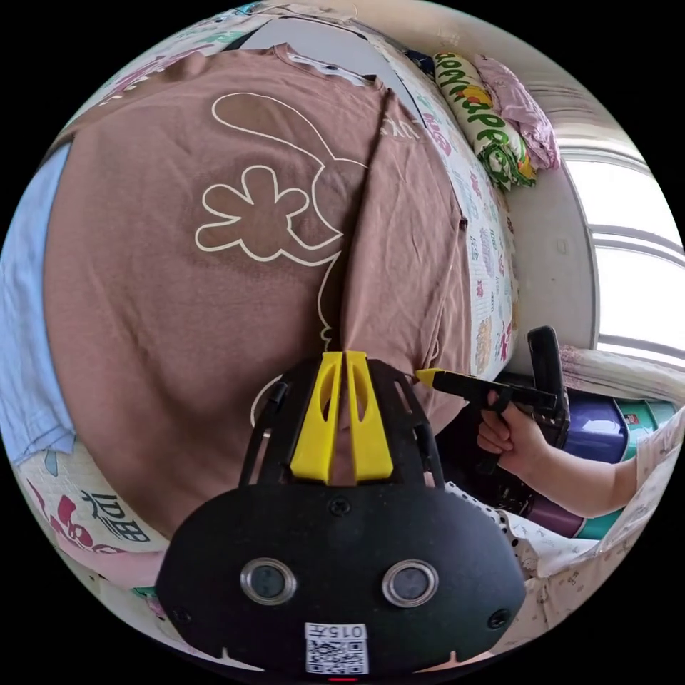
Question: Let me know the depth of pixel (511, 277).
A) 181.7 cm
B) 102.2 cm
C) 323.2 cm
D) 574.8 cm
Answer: B)

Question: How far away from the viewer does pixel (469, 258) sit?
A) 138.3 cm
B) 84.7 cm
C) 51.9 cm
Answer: C)

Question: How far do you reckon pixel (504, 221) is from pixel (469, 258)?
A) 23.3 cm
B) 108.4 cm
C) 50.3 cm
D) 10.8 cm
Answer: B)

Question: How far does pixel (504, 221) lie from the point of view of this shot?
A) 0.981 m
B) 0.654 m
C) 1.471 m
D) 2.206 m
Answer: A)

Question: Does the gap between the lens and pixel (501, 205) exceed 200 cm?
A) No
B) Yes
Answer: A)

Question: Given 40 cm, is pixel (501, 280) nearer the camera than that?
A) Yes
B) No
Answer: B)

